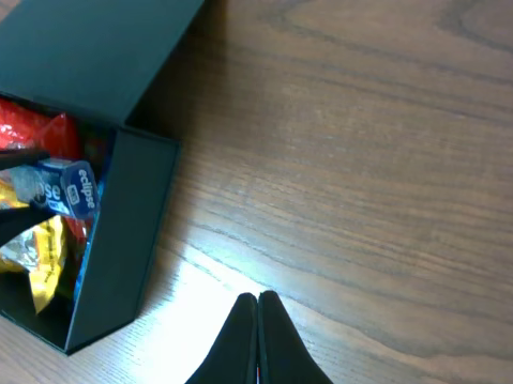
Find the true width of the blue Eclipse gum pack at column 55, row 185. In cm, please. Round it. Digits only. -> 4
